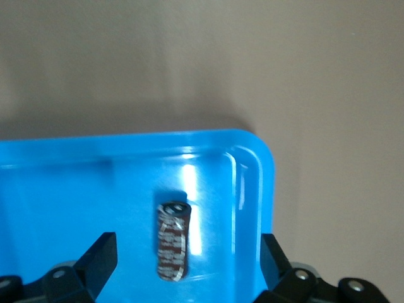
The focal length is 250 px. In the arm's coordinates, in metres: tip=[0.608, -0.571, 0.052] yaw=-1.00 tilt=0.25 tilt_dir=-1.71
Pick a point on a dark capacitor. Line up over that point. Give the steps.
Dark capacitor: at (172, 240)
Going straight down, the gripper lands at: (183, 224)
Gap right in the picture ≈ -0.009 m
Gap up in the picture ≈ -0.013 m
Picture right, in the arm's axes = (cos(yaw), sin(yaw)) = (cos(-1.00), sin(-1.00)) = (0.540, -0.841)
Picture up, in the arm's axes = (-sin(yaw), cos(yaw)) = (0.841, 0.540)
Move = gap right * picture right + gap up * picture up = -0.009 * (0.540, -0.841) + (-0.013) * (0.841, 0.540) = (-0.016, 0.001) m
Target = tip + move = (0.608, -0.571) + (-0.016, 0.001) = (0.592, -0.570) m
Length of the move = sqrt((-0.016)^2 + 0.001^2) = 0.016 m
Lined up already (within 0.02 m)? 0.016 < 0.02, so yes
